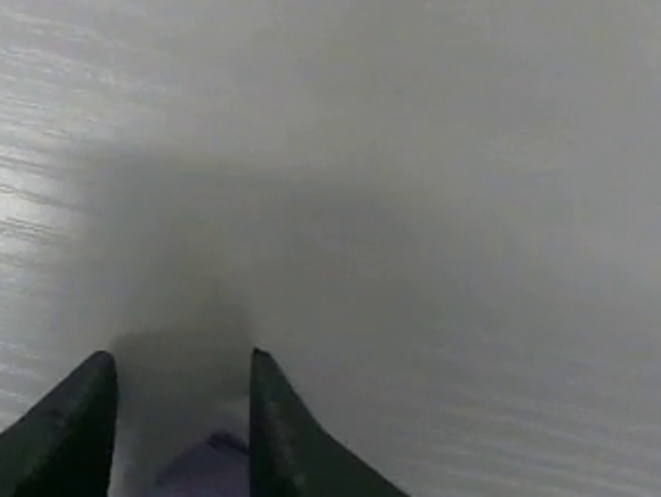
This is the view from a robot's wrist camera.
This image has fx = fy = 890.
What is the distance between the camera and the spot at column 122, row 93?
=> 14.1 centimetres
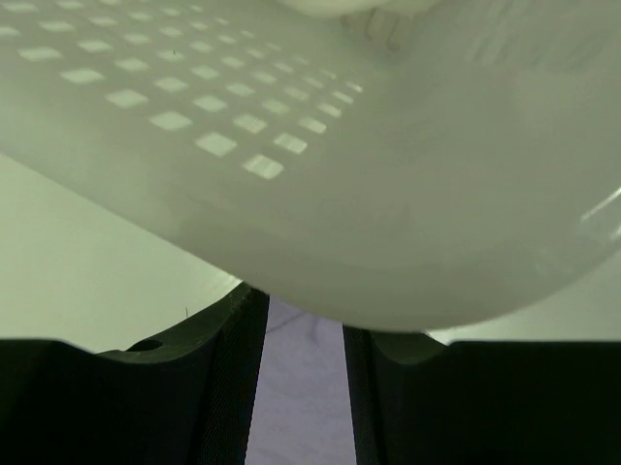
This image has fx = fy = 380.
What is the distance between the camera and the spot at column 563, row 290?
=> 15.5 centimetres
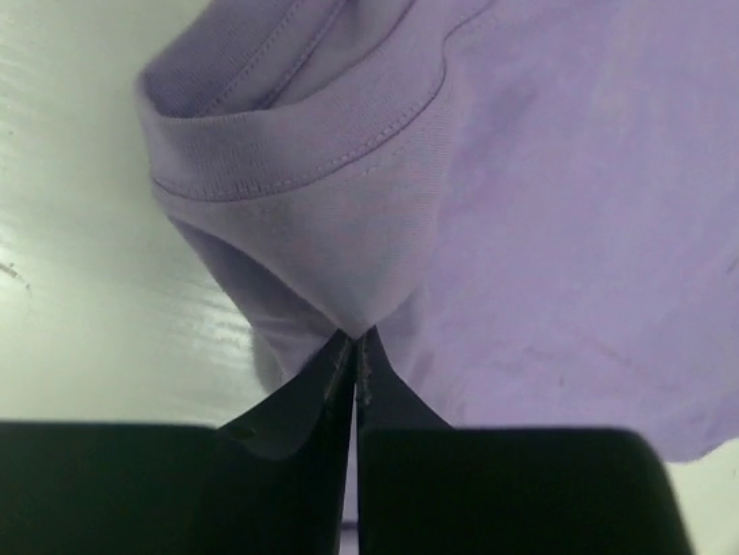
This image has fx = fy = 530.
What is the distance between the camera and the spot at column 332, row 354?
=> 11.9 centimetres
